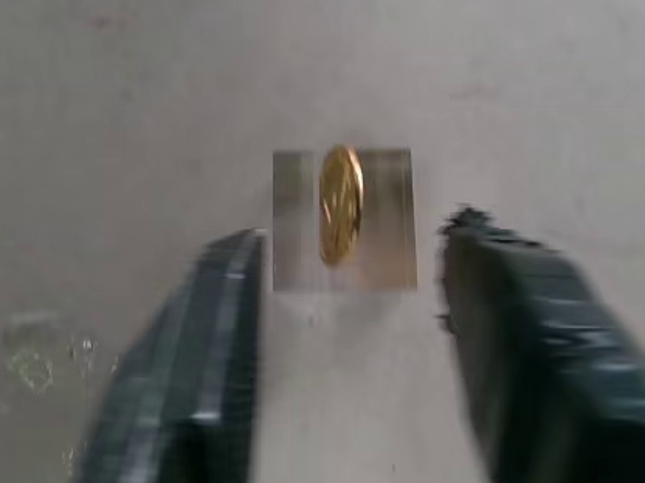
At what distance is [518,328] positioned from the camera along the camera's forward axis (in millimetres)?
73

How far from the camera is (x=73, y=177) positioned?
0.142 m

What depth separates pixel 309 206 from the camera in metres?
0.143

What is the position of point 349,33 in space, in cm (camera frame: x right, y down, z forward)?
(0.7, -5.4, 15.4)

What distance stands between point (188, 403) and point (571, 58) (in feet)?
0.451

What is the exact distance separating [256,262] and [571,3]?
0.407 ft

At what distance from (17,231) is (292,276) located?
0.066 m

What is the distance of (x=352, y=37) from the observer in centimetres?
15.4

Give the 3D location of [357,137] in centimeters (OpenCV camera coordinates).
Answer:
(0.8, -2.6, 14.7)

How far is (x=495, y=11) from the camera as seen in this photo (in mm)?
158

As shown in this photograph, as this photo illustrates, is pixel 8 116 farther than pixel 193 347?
Yes

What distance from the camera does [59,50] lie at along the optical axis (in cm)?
14.9

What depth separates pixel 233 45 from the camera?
0.152 metres

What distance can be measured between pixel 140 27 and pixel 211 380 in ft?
0.386

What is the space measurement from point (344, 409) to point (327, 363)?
1.0 centimetres

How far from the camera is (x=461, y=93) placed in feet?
0.499

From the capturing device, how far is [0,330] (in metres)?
0.134

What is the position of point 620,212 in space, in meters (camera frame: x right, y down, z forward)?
(0.071, -0.007, 0.147)

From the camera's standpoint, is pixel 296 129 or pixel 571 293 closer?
pixel 571 293

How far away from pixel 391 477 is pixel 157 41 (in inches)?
4.61

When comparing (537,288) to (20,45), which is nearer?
(537,288)
